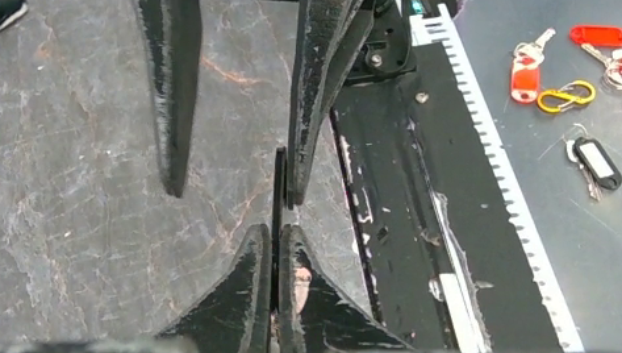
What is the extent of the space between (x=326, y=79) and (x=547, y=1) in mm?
472

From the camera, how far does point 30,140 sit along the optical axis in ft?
1.613

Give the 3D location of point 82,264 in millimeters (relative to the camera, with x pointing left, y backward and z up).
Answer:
(177, -430, -67)

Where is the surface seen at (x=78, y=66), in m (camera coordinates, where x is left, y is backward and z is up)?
(0.225, -0.536, 0.106)

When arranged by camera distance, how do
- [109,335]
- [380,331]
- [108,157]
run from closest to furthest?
[380,331] < [109,335] < [108,157]

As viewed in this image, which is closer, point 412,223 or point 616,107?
point 412,223

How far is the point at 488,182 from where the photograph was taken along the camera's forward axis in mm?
449

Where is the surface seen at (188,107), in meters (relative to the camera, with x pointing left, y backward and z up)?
(0.037, -0.171, 0.021)

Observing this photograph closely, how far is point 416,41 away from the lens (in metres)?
0.532

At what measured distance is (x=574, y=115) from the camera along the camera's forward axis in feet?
1.574

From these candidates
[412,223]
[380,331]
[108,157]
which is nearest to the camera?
[380,331]

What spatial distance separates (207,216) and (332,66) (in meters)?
0.296

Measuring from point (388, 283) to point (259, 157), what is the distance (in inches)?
5.83

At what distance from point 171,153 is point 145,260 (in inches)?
11.55

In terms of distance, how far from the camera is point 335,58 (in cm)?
17.7

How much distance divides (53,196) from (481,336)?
34.9 centimetres

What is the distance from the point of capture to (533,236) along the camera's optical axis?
427 millimetres

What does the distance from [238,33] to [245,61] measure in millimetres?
38

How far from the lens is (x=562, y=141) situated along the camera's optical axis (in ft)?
1.533

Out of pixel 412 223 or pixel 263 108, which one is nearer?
pixel 412 223

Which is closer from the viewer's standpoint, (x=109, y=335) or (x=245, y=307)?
(x=245, y=307)

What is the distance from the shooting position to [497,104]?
19.27 inches

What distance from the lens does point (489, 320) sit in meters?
0.395
